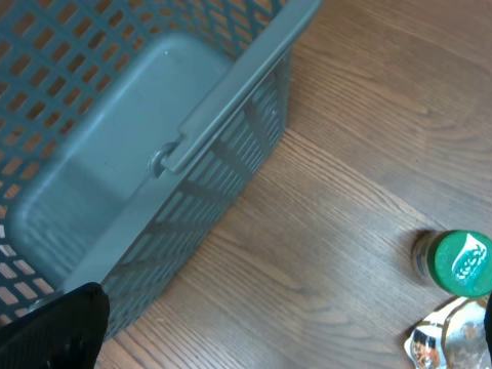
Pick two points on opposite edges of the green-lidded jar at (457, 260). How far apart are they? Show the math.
True size ≈ 6.7 cm
Edge pixels: (440, 287), (477, 231)
Size in pixels = √((477 − 440)² + (287 − 231)²) = 67 px
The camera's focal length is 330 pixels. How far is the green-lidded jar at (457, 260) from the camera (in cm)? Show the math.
Depth = focal length × true size ÷ size in pixels = 330 × 6.7 ÷ 67 = 33.0 cm
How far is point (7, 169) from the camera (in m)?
0.387
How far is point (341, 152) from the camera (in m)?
0.441
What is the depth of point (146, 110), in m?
0.440
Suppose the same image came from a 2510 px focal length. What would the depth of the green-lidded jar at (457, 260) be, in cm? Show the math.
Depth = focal length × true size ÷ size in pixels = 2510 × 6.7 ÷ 67 = 251.0 cm
